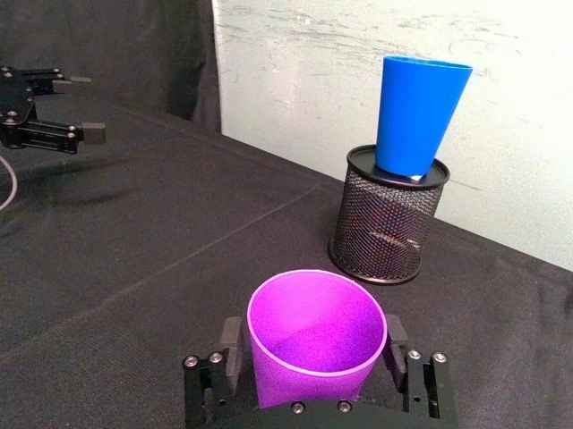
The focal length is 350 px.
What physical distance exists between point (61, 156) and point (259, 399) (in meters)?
0.468

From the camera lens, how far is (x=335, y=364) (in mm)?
203

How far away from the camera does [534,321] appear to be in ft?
0.933

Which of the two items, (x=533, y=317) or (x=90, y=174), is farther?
(x=90, y=174)

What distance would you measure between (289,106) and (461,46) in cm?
39.8

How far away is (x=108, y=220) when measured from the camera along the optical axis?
0.357 metres

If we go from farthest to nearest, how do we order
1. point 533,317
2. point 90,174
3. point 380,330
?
point 90,174 > point 533,317 > point 380,330

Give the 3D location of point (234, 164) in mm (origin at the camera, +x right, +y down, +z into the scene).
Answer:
(-75, -74, 511)

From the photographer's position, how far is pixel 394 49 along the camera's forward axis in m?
0.643

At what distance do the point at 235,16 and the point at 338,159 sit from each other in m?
0.445

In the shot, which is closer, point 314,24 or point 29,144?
point 29,144

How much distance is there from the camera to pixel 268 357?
141 millimetres

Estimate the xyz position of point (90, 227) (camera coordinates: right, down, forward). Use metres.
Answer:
(-0.191, 0.012, 0.343)

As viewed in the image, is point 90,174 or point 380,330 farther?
point 90,174

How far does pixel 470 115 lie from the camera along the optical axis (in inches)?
23.54

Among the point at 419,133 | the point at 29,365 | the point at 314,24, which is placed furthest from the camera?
the point at 314,24

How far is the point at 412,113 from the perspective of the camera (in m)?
0.248

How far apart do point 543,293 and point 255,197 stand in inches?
12.03

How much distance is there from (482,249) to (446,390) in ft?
0.953

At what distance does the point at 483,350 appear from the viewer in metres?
0.253

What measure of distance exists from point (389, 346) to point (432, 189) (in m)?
0.156

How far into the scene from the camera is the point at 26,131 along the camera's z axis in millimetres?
287

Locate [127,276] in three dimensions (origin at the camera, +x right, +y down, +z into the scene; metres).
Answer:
(-0.130, 0.050, 0.287)
